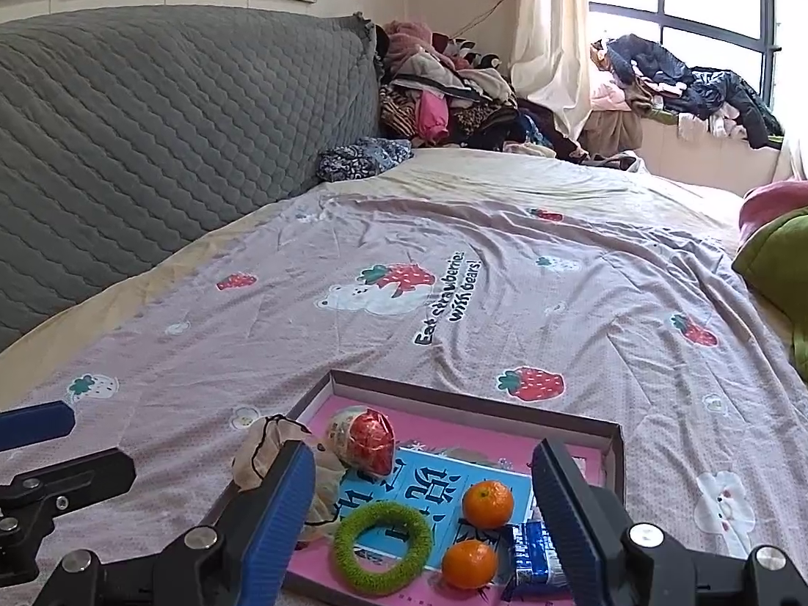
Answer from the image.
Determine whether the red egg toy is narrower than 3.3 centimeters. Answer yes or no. No
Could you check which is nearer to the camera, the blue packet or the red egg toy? Looks like the blue packet.
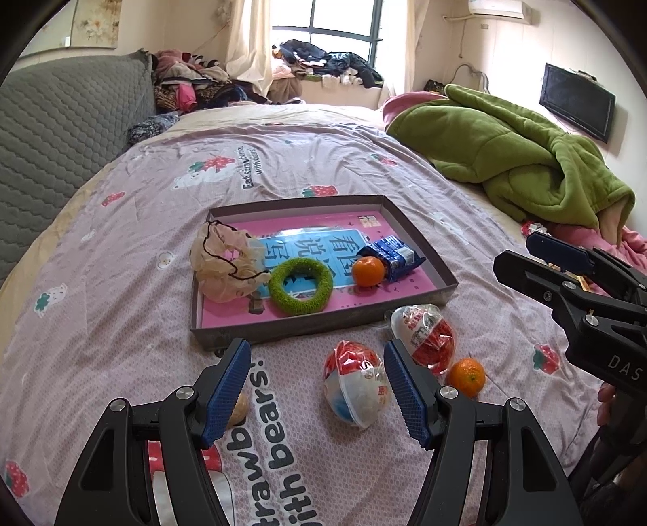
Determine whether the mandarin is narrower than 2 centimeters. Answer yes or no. No
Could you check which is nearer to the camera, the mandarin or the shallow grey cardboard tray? Looks like the mandarin.
